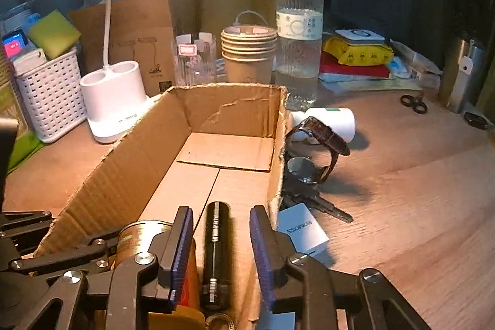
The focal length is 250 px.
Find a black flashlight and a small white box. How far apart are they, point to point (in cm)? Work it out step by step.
Black flashlight: pixel (216, 258), depth ≈ 15.9 cm
Small white box: pixel (300, 234), depth ≈ 16.9 cm
Offset in the image plane ≈ 6.3 cm
Depth offset = 16.9 - 15.9 = 1.0 cm
Distance = √(offset in the image plane² + depth offset²) = √(6.3² + 1.0²) = 6.4 cm
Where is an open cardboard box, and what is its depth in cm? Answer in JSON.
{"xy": [129, 163], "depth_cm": 20.3}
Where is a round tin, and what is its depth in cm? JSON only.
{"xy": [141, 234], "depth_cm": 13.5}
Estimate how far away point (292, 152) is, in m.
0.270
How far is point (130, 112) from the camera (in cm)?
33.9
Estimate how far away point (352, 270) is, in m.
0.158
